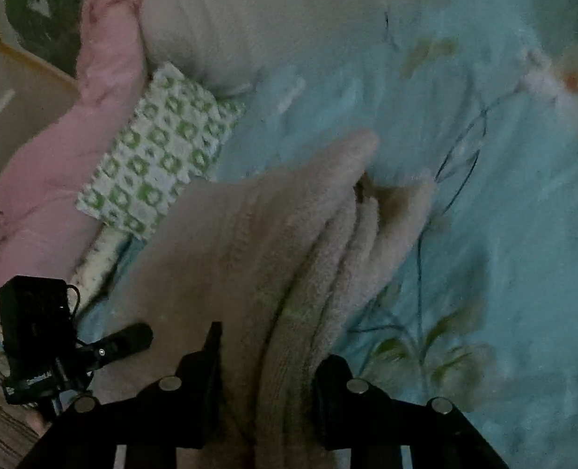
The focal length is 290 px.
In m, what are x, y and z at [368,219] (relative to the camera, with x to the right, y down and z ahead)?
(0.034, -0.007, 0.122)

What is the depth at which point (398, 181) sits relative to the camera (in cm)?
19.7

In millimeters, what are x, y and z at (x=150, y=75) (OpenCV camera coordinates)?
(-298, -367, 529)

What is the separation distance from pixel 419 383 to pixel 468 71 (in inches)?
9.61

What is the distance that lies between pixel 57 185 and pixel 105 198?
0.117 meters

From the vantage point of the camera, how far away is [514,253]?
120 millimetres

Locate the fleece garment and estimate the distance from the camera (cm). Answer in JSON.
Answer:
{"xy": [293, 238], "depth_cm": 11.5}

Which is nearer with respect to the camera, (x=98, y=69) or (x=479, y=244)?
(x=479, y=244)

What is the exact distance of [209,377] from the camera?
0.265ft

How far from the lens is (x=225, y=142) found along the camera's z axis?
21.43 inches

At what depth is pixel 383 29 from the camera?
0.948ft

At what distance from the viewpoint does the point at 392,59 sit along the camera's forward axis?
0.857 ft

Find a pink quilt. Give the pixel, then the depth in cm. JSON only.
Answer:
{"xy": [45, 173], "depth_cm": 42.2}

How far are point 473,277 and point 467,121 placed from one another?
4.76 inches

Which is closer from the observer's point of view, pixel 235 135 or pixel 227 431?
pixel 227 431

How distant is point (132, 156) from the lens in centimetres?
48.7

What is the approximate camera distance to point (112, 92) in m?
0.443

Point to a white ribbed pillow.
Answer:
(265, 9)

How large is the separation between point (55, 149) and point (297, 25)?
1.660ft
